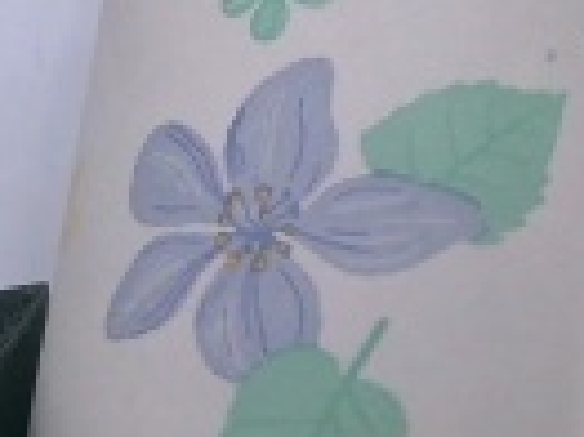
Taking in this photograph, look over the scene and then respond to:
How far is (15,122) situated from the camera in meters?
0.328

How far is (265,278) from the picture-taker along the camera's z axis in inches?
2.32

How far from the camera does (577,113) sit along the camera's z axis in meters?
0.066

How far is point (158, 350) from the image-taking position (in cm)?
6.0

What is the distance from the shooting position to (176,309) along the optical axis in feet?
0.198

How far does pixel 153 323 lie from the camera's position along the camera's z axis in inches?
2.39

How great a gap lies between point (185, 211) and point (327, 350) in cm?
1.4

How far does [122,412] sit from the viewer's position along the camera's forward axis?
6.0cm

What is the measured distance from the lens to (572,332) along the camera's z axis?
0.059 meters

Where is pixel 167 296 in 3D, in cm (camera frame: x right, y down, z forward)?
(-0.8, 0.5, 6.1)

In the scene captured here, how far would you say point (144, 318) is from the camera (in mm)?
61

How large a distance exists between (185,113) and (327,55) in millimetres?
10

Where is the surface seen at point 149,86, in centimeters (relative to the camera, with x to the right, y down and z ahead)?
(-1.0, -0.9, 7.1)

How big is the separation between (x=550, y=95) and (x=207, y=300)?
0.027 meters

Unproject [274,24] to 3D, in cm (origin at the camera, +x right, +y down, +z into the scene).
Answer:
(-0.1, -1.3, 6.8)
